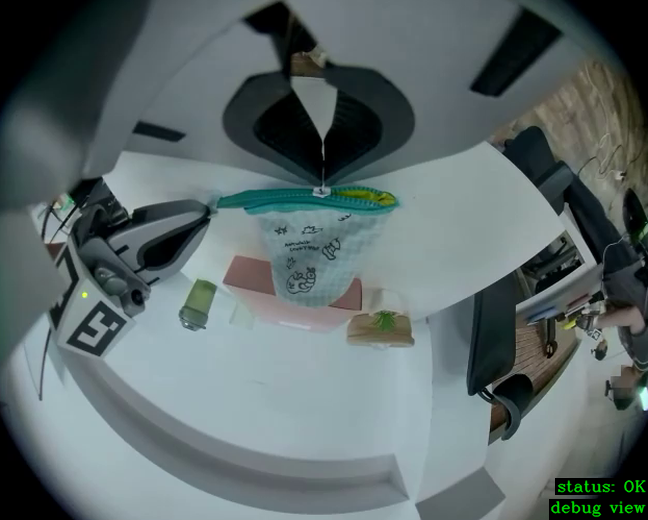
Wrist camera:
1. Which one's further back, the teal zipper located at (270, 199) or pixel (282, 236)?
Pixel (282, 236)
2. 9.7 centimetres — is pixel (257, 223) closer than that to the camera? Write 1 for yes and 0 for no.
0
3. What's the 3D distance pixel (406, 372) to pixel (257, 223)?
74.8 centimetres
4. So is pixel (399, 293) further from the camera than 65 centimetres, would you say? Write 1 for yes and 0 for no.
0
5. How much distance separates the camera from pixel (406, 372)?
52.2 centimetres
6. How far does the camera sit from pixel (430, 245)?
18.2 centimetres
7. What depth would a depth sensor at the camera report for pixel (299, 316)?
33.1 centimetres
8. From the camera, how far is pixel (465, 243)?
16.6 centimetres
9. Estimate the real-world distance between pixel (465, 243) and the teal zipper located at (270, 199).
23.9 centimetres
